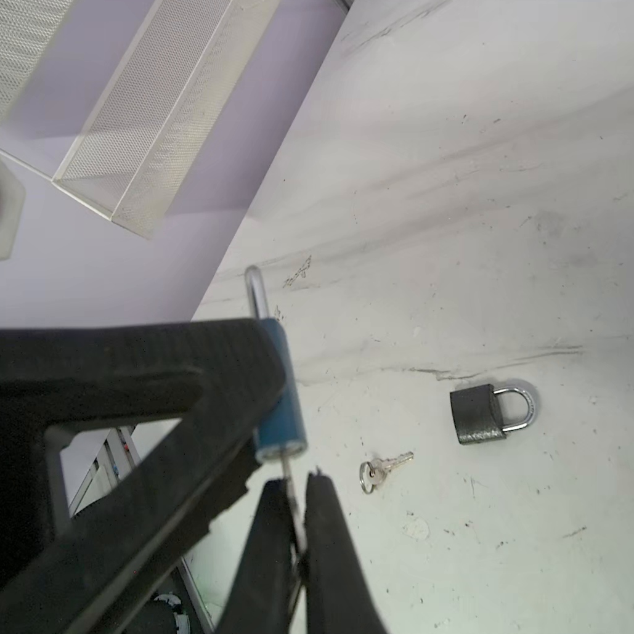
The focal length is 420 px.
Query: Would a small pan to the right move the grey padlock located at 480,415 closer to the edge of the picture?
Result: no
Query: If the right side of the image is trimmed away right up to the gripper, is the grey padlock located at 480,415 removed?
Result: yes
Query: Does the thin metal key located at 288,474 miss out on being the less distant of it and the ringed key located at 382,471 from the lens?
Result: no
